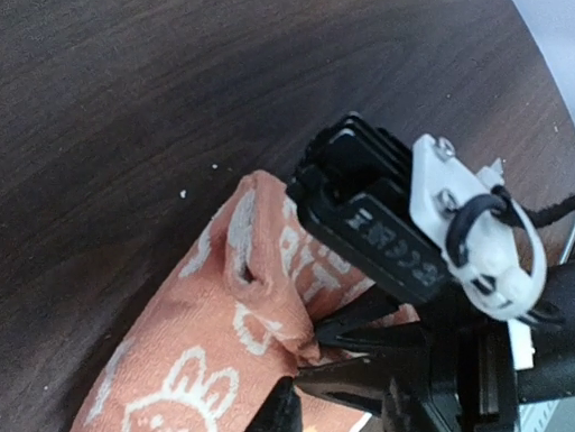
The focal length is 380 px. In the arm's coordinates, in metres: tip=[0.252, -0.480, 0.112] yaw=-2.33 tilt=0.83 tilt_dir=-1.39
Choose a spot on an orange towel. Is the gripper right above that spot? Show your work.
Orange towel: pixel (224, 328)
Where the gripper would land: (245, 346)
Gap right in the image ≈ -0.011 m
Gap up in the image ≈ 0.009 m
Image right, in the arm's axes = (cos(yaw), sin(yaw)) = (cos(-2.33), sin(-2.33)) = (-0.688, -0.725)
Image up, in the arm's axes = (-sin(yaw), cos(yaw)) = (0.725, -0.688)
Move = gap right · image right + gap up · image up = -0.011 · (-0.688, -0.725) + 0.009 · (0.725, -0.688) = (0.014, 0.002) m
Goal = tip + move = (0.252, -0.480) + (0.014, 0.002) = (0.266, -0.478) m
Length of the move = √(0.014² + 0.002²) = 0.014 m
Lined up (within 0.02 m)? 0.014 < 0.02, so yes
